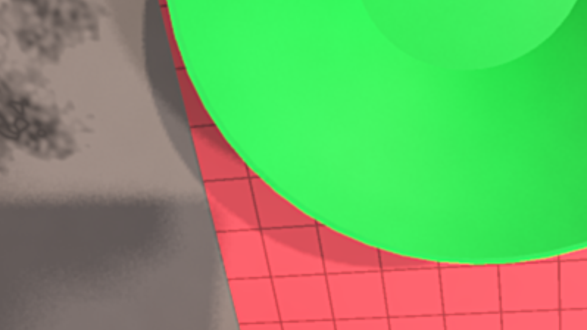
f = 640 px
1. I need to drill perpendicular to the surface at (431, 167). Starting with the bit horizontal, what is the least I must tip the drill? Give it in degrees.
41°
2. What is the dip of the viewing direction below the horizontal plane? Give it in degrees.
62°
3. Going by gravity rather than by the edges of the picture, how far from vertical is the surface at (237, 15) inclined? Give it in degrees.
40°
